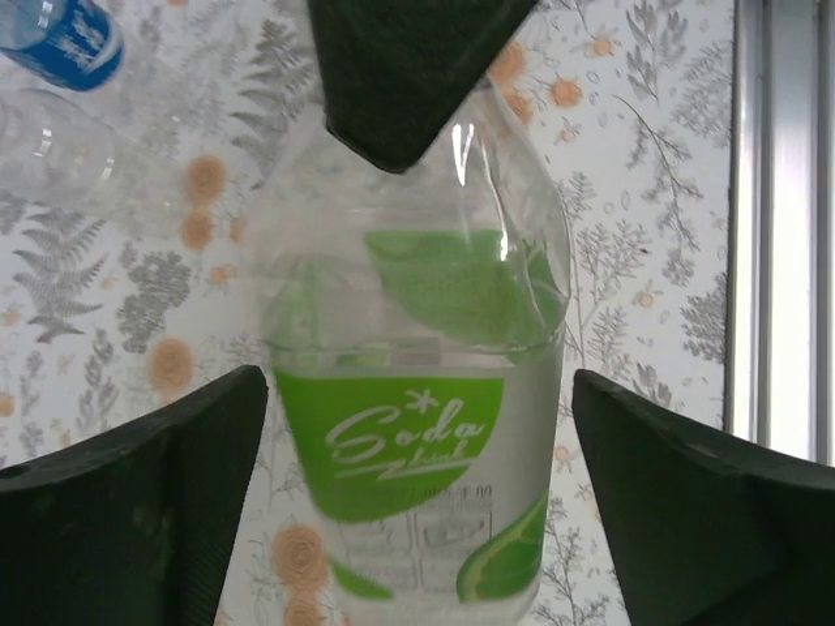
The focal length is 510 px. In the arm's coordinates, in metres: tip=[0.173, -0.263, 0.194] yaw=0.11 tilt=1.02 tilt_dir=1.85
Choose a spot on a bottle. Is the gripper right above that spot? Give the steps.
Bottle: pixel (65, 159)
Spot straight below the gripper: (495, 379)
Offset right in the picture ≈ -0.240 m
Offset up in the picture ≈ 0.130 m
Picture right, in the arm's axes = (cos(yaw), sin(yaw)) = (cos(0.11), sin(0.11)) = (0.994, 0.110)
Picture up, in the arm's axes = (-sin(yaw), cos(yaw)) = (-0.110, 0.994)
Move = offset right · picture right + offset up · picture up = -0.240 · (0.994, 0.110) + 0.130 · (-0.110, 0.994) = (-0.253, 0.103) m
Target = tip + move = (0.173, -0.263) + (-0.253, 0.103) = (-0.080, -0.160) m
Length of the move = √((-0.253)² + 0.103²) = 0.273 m
Lined up (within 0.02 m)? 0.273 ≥ 0.02, so no
